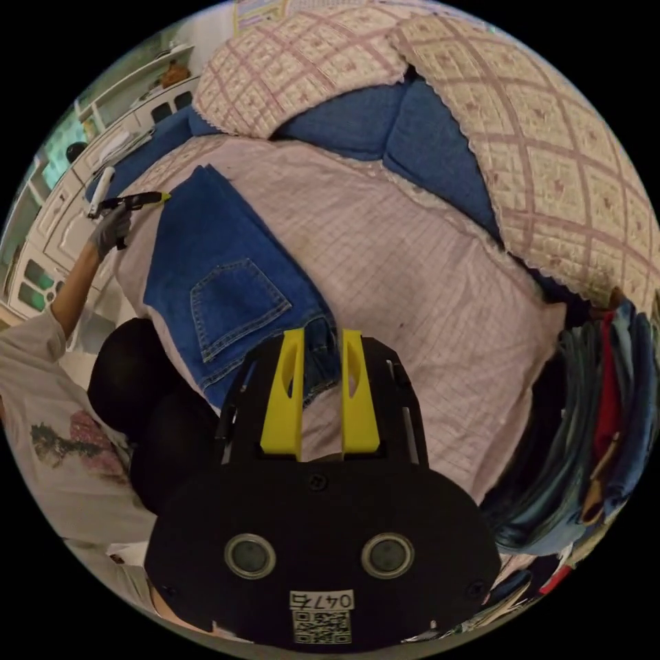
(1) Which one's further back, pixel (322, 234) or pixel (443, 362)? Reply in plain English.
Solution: Pixel (322, 234) is farther.
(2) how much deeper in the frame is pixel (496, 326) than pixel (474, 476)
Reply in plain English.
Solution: By about 70 millimetres.
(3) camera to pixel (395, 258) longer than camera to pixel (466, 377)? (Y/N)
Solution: Y
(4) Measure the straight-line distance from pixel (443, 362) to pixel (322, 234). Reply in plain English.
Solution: 319 millimetres
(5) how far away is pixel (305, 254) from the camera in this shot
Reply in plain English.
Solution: 333 millimetres or so.
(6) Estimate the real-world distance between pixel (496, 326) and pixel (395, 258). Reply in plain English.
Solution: Around 251 millimetres.
